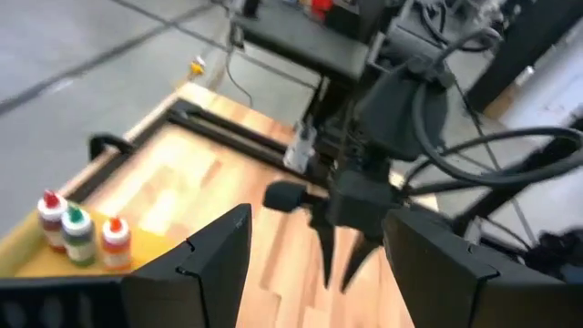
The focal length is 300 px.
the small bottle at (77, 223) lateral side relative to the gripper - left
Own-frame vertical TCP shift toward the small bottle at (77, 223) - down
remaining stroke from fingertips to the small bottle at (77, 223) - 218 mm
